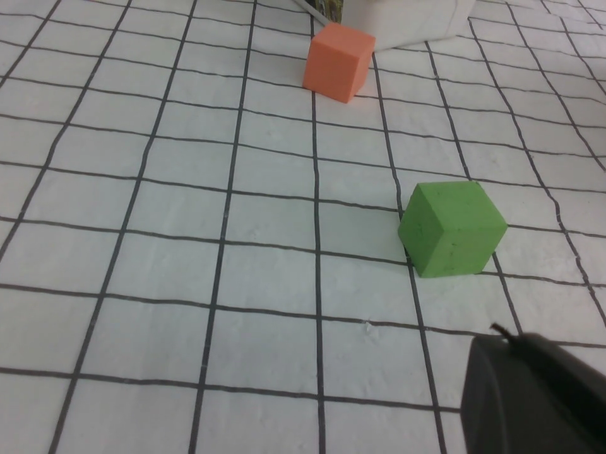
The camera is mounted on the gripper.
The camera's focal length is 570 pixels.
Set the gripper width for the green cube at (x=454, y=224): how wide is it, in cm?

5.6 centimetres or so.

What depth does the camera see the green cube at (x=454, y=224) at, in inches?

Close to 10.7 inches.

